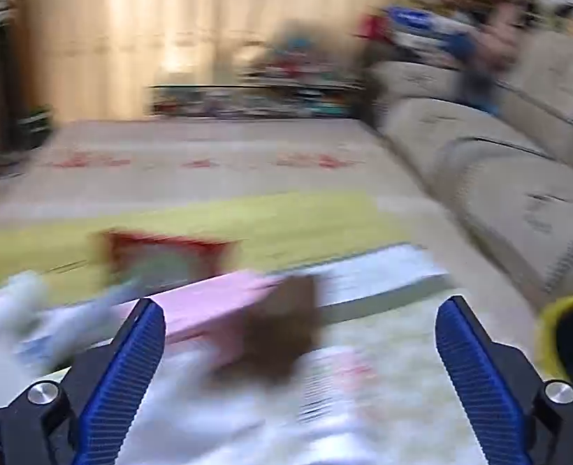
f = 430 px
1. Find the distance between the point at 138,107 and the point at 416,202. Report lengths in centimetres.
Approximately 193cm
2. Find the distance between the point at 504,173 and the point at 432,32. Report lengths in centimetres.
Approximately 120cm
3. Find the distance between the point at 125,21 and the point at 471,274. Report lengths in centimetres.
Approximately 246cm
